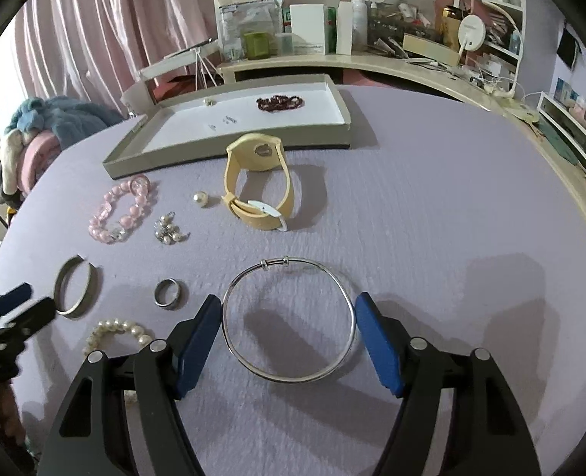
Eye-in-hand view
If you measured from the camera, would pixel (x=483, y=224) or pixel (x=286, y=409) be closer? Pretty sure it's pixel (x=286, y=409).
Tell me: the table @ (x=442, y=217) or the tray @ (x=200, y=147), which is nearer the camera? The table is nearer the lens.
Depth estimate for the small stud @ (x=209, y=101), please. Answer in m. It's roughly 0.324 m from the lens.
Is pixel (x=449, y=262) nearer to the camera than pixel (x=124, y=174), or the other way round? Going with pixel (x=449, y=262).
